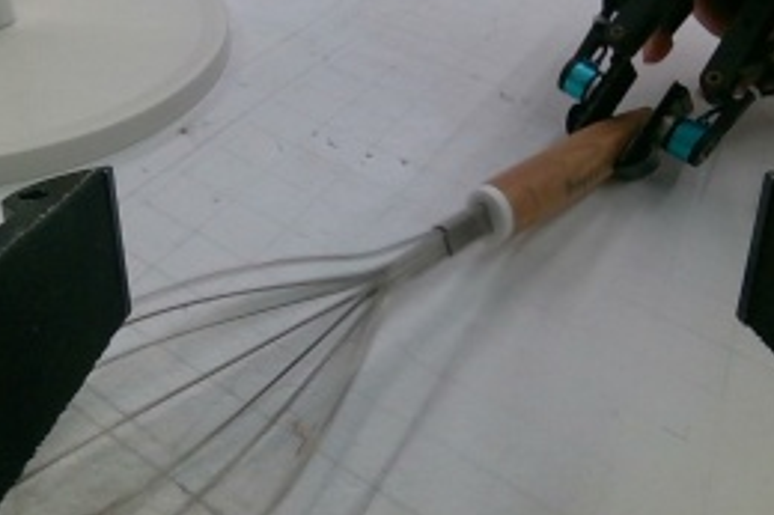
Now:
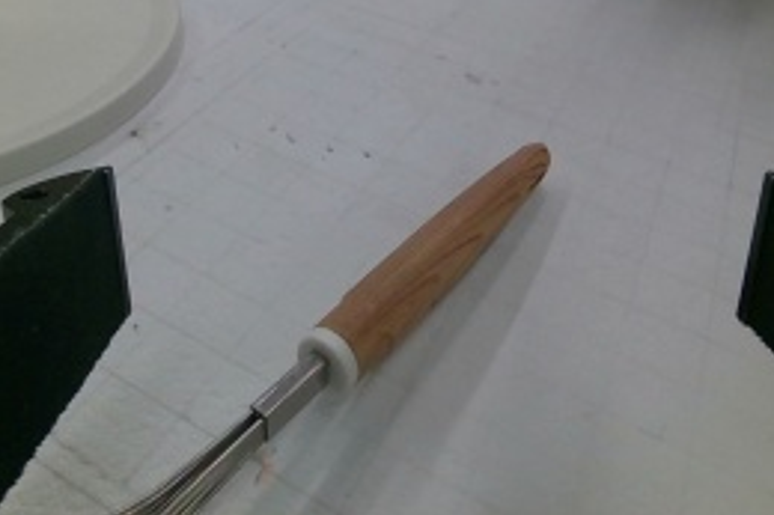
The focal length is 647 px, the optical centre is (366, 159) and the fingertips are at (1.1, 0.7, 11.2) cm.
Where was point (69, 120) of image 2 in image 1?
[125, 114]
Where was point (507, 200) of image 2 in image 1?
[538, 209]
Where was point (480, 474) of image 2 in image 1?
[512, 461]
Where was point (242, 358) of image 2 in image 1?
[285, 340]
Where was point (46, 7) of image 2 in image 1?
[103, 11]
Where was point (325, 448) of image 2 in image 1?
[364, 427]
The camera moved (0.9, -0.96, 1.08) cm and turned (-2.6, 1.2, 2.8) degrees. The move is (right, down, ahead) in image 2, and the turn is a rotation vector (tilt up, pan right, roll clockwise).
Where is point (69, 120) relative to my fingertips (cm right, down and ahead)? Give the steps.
Same point in image 1: (125, 114)
Lens distortion: small
Corrected for the turn = (125, 114) rotated by (2.6, -1.2, -2.8) degrees = (106, 96)
Parallax in x = 106 - 69 = 37 px
Pixels from centre = 106 - 366 = -260 px
Depth = (focal length * move right - pixels from centre * move ahead) / parallax = (647 * 0.9 - (-260) * 1.08) / 37 = (582.3 - (-280.8)) / 37 = 863.1 / 37 = 23.3 cm
Right of the camera = (x - centre x) * depth / focal length = (69 - 366) * 23.3 / 647 = -10.7 cm
Down from the camera = (y - centre y) * depth / focal length = (120 - 159) * 23.3 / 647 = -1.4 cm
From the fingertips = (right, down, depth) - fingertips = (-10.7, -1.4, 23.3) - (1.1, 0.7, 11.2) = (-11.8, -2.1, 12.1) cm
Would the fingertips close on that exact spot? no
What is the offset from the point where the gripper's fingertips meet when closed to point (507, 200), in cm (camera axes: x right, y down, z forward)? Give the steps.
Same point in image 1: (538, 209)
Lens distortion: small
Corrected for the turn = (538, 209) rotated by (2.6, -1.2, -2.8) degrees = (525, 171)
Parallax in y = 171 - 200 = -29 px
Pixels from centre = 171 - 159 = 12 px
Depth = (focal length * move down - pixels from centre * move ahead) / parallax = (647 * (-0.96) - 12 * 1.08) / (-29) = (-621.12 - 12.96) / (-29) = -634.08 / (-29) = 21.9 cm
Right of the camera = (x - centre x) * depth / focal length = (507 - 366) * 21.9 / 647 = 4.8 cm
Down from the camera = (y - centre y) * depth / focal length = (200 - 159) * 21.9 / 647 = 1.4 cm
From the fingertips = (right, down, depth) - fingertips = (4.8, 1.4, 21.9) - (1.1, 0.7, 11.2) = (3.7, 0.7, 10.7) cm
Would the fingertips close on that exact spot? no
